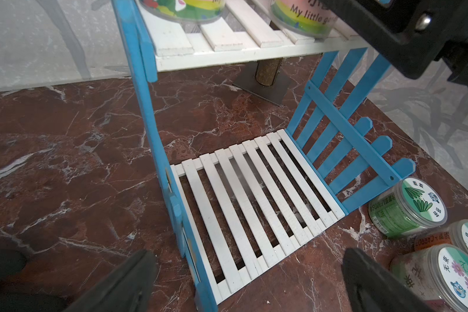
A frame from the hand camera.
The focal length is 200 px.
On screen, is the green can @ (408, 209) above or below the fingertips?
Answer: above
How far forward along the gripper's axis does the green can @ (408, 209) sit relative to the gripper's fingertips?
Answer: about 0.187 m
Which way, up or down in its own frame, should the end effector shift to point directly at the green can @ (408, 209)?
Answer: down
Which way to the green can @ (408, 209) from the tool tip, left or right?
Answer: right
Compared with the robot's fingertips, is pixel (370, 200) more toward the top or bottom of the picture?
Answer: top
